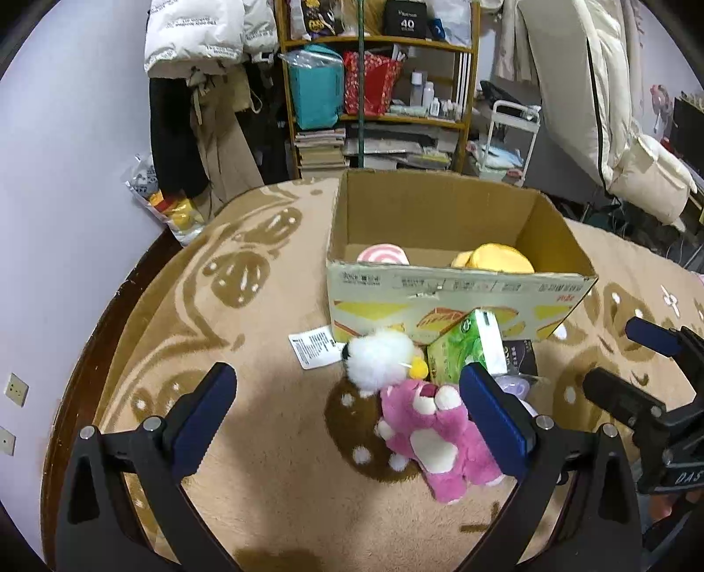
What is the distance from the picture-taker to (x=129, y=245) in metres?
0.83

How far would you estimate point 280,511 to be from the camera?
159 mm

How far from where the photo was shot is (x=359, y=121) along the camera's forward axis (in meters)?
0.81

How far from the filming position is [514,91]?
2.684ft

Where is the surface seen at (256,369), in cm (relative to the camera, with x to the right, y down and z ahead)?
(-9.0, 8.0, 24.8)

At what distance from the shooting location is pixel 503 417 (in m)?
0.07

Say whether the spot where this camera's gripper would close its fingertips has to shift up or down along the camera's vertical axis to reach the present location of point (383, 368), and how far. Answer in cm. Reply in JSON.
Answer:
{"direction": "down", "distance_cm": 2.8}

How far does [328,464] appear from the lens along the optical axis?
0.19m

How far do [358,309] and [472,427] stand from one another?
0.13 meters

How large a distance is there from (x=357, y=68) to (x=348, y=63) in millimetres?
48

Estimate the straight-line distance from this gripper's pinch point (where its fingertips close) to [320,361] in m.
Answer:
0.12

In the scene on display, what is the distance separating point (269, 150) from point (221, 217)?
2.287 ft

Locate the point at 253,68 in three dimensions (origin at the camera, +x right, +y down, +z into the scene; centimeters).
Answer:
(-37.5, -86.9, 77.0)

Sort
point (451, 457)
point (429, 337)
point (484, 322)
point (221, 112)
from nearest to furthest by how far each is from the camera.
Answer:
point (451, 457) → point (484, 322) → point (429, 337) → point (221, 112)

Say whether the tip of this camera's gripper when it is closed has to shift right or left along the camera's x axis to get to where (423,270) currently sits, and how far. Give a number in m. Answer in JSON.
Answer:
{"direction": "right", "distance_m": 0.049}

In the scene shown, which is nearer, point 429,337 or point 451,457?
point 451,457

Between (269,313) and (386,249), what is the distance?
0.14 meters

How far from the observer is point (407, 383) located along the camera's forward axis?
199mm

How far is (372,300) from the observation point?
0.20m

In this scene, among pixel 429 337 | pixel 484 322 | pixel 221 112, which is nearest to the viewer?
pixel 484 322

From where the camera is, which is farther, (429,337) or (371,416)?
(429,337)

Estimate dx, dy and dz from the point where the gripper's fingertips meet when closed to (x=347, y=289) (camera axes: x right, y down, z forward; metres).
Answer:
(0.000, -0.033, 0.063)

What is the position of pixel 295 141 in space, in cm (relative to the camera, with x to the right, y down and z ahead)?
(-20.2, -55.8, 92.4)

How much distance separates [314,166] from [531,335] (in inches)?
39.33

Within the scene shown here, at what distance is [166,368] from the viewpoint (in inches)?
9.84

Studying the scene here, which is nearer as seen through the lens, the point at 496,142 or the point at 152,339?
the point at 152,339

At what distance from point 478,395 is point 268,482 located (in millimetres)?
189
